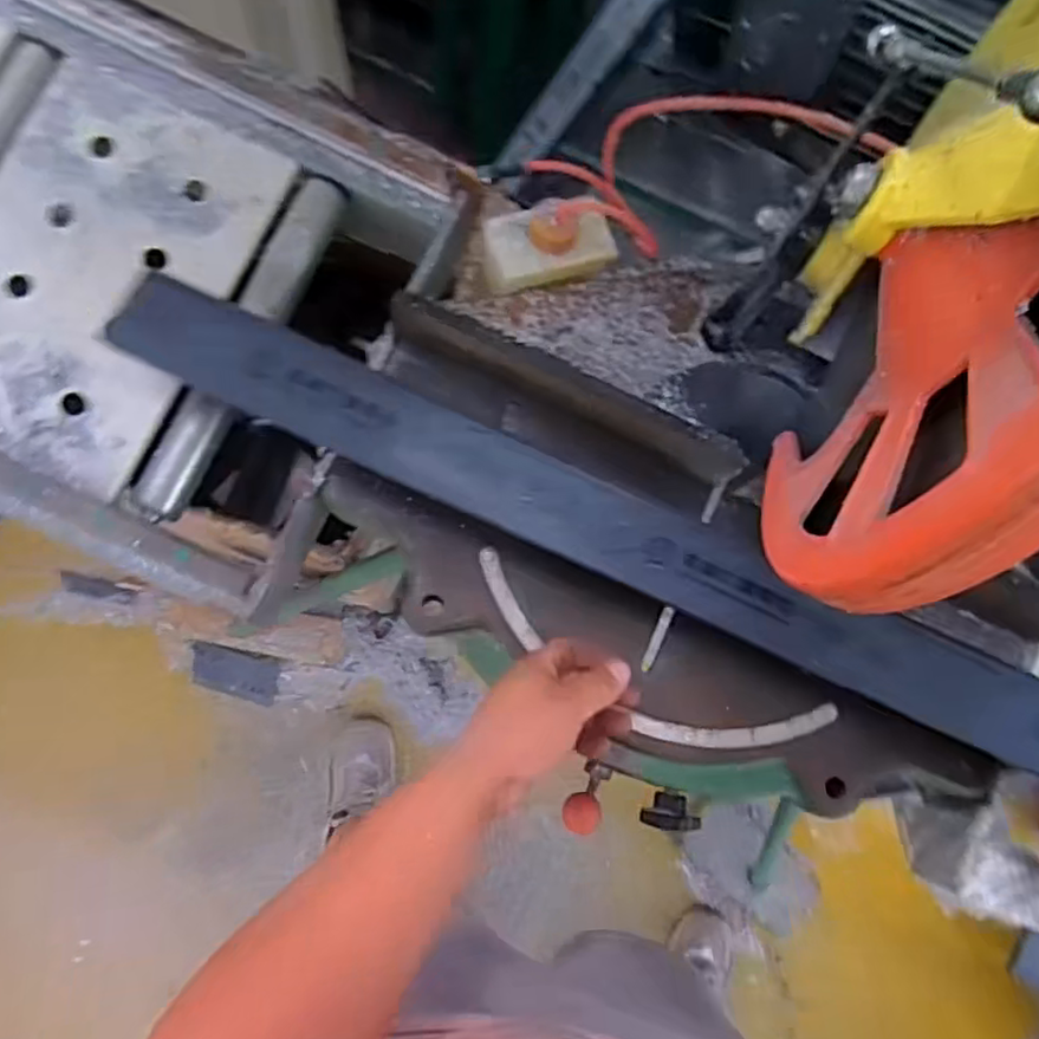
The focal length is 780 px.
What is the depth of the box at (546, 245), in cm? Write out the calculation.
Endpoints: (480, 260), (612, 230)
Real size ≈ 10.7 cm
Size in pixels = √((612 − 480)² + (260 − 230)²) = 135 px
Distance = focal length × real size / size in pixels = 780 × 10.7 / 135 = 61.8 cm
